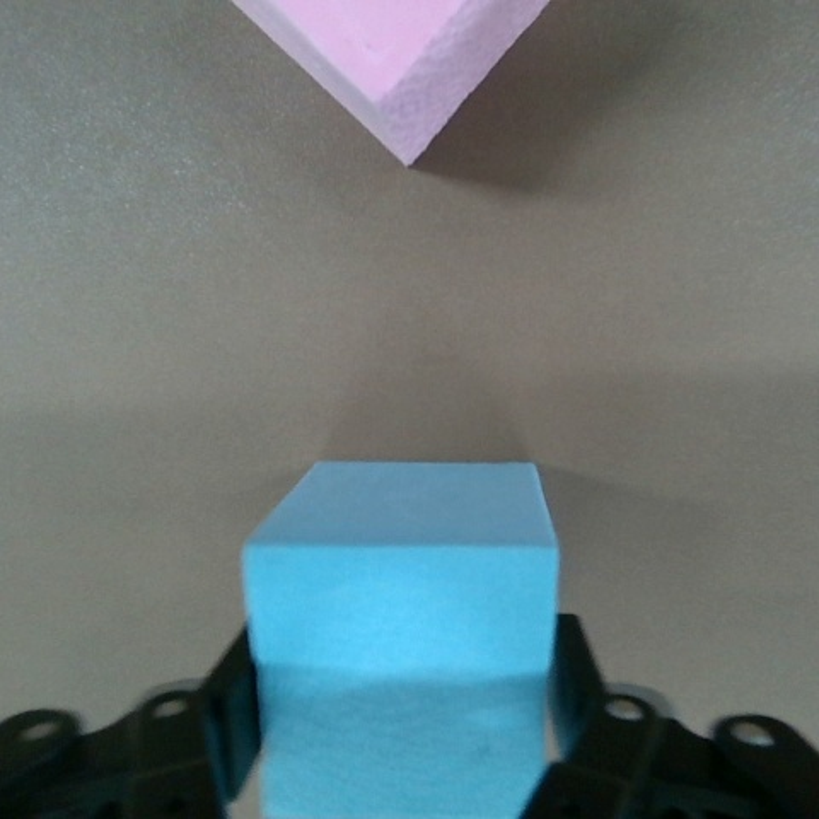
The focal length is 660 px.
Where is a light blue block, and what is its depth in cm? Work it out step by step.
Pixel: (403, 579)
Opposite edges: (251, 640), (551, 640)
Apparent size = 551 − 251 = 300 px
Actual size ≈ 5.5 cm
Distance from the camera = focal length × actual size / apparent size = 660 × 5.5 / 300 = 12.1 cm
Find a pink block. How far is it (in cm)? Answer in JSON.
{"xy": [400, 60], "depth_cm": 10.7}
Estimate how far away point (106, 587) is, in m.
0.19
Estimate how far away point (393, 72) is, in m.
0.11
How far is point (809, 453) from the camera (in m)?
0.17
